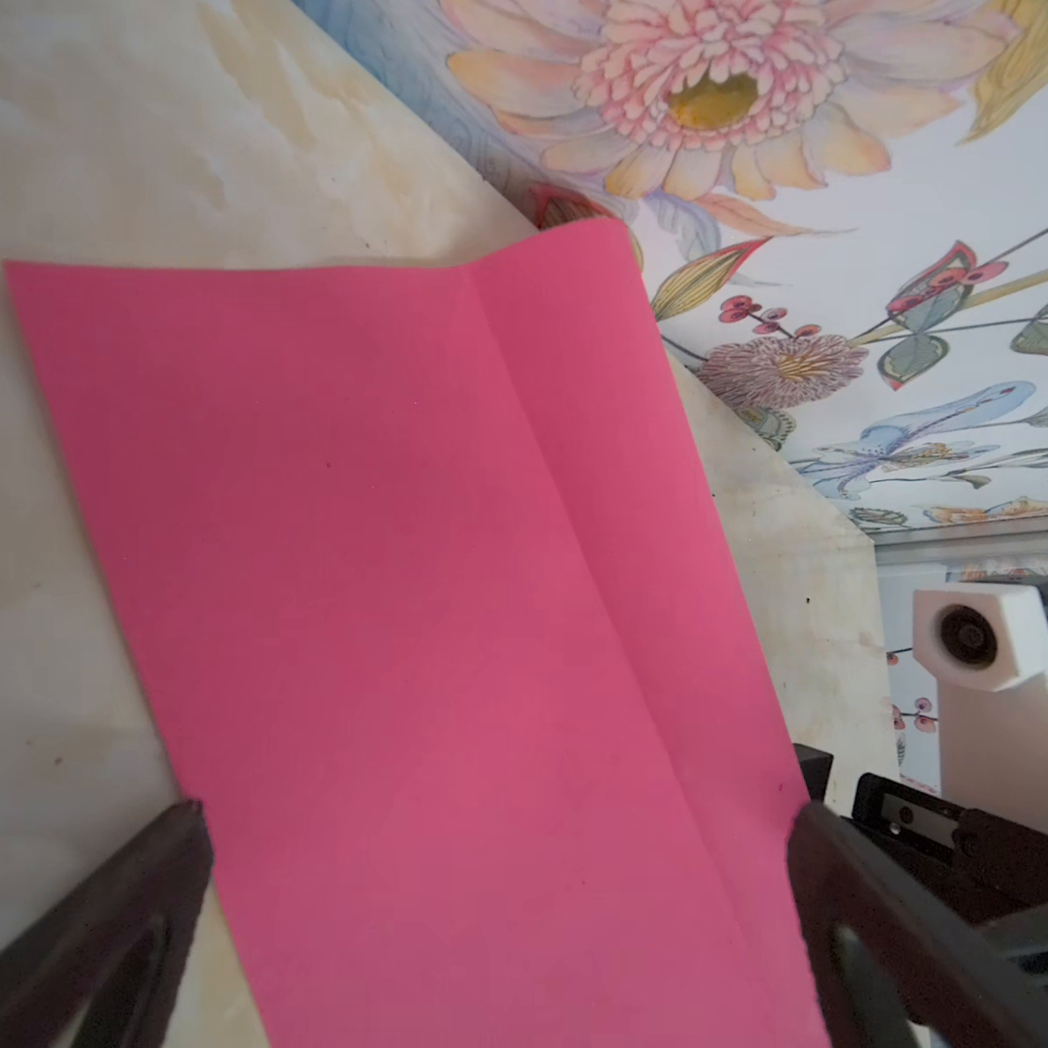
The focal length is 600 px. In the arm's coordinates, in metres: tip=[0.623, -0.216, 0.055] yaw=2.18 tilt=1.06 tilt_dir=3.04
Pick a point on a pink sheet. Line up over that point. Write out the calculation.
Pink sheet: pixel (386, 467)
Going straight down, the gripper lands at: (363, 808)
Gap right in the picture: about 0.001 m
Gap up in the picture: about 0.066 m
Picture right, in the arm's axes = (cos(yaw), sin(yaw)) = (cos(2.18), sin(2.18)) = (-0.572, 0.820)
Picture up, in the arm's axes = (-sin(yaw), cos(yaw)) = (-0.820, -0.572)
Move = gap right * picture right + gap up * picture up = 0.001 * (-0.572, 0.820) + 0.066 * (-0.820, -0.572) = (-0.055, -0.037) m
Goal = tip + move = (0.623, -0.216) + (-0.055, -0.037) = (0.568, -0.253) m
Length of the move = sqrt((-0.055)^2 + (-0.037)^2) = 0.066 m
Lined up before the move (within 0.02 m)? 0.066 >= 0.02, so no
